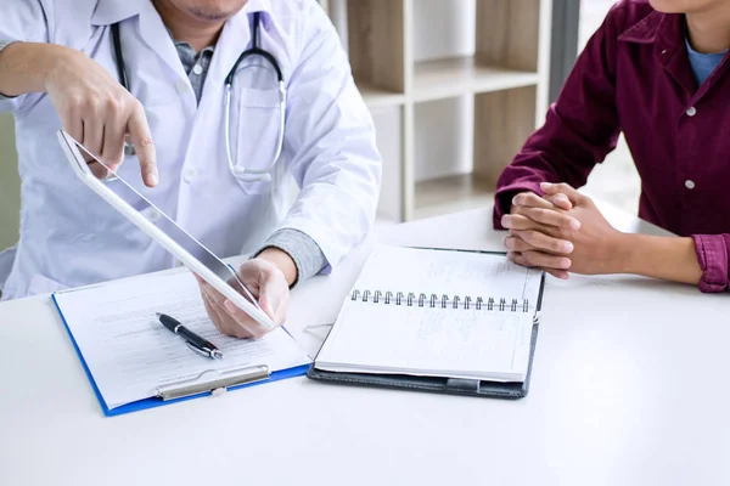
range to the white tablet computer ... 1.24 m
the spiral notebook z-depth ... 1.34 m
the clipboard distance from viewpoint ... 1.23 m
